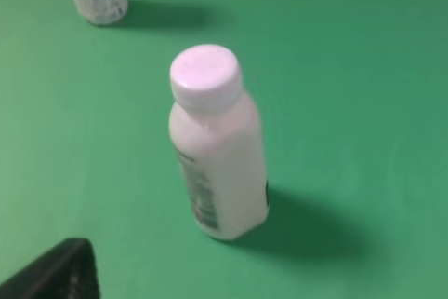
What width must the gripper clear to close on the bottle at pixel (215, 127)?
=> 50 mm
